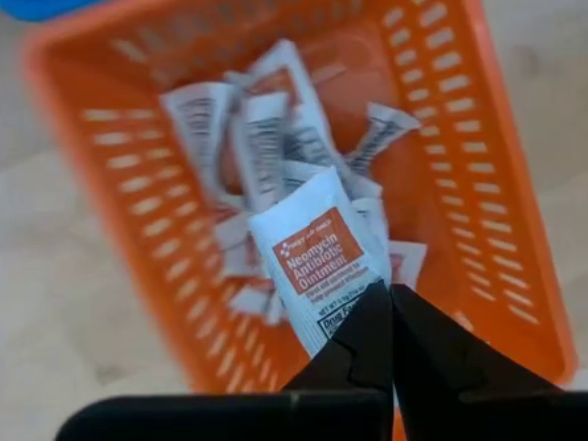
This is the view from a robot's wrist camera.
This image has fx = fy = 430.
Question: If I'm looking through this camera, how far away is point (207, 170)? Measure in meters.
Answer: Around 0.162 meters.

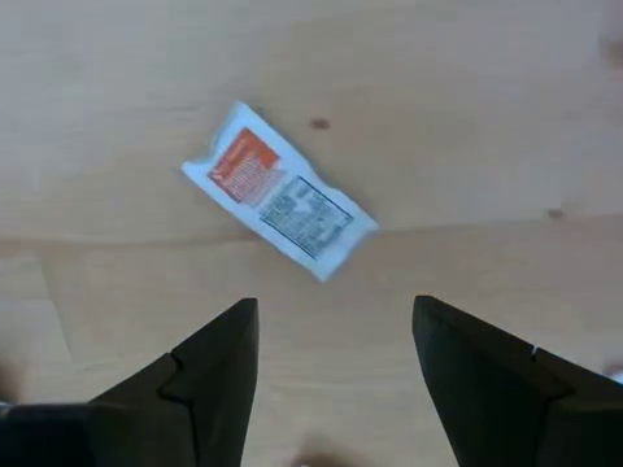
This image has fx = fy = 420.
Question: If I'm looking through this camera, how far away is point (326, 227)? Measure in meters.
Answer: Around 0.142 meters.

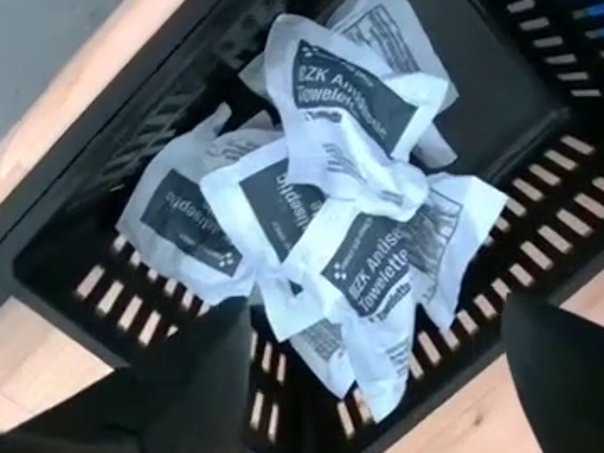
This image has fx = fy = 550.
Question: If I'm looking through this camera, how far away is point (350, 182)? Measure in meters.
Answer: Around 0.146 meters.

